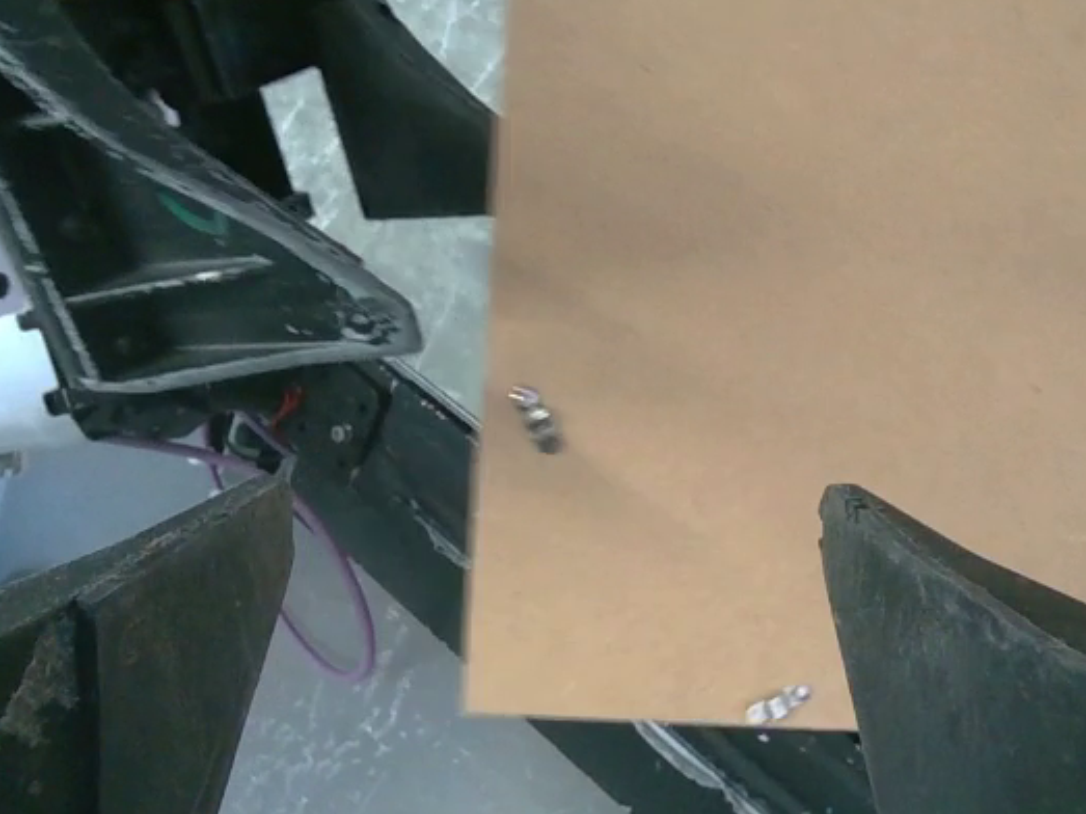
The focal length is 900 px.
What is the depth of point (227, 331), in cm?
21.2
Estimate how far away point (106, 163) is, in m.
0.20
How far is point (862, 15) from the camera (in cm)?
27.1
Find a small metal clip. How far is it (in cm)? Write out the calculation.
Position in the image: (769, 709)
Edge pixels: (746, 721), (810, 691)
Apparent span = sqrt((810 - 746)^2 + (721 - 691)^2) = 71 px
Actual span ≈ 2.4 cm
Depth = focal length * actual span / apparent span = 900 * 2.4 / 71 = 30.4 cm
